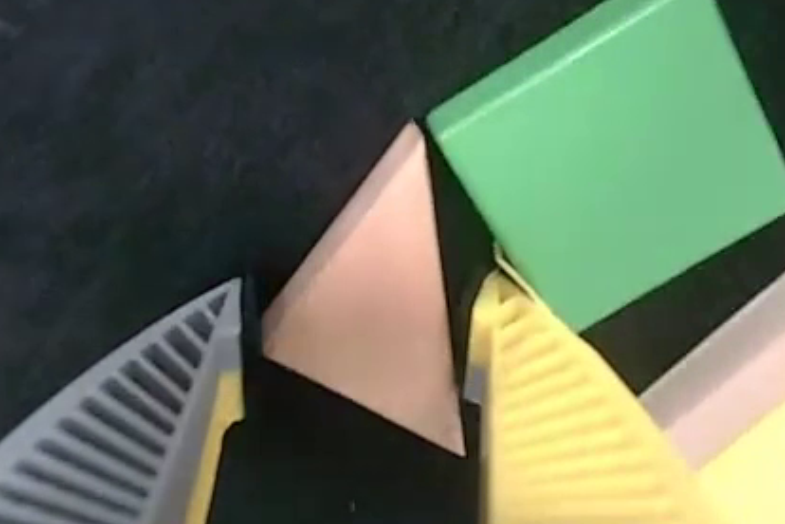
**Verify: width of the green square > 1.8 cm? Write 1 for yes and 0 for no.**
1

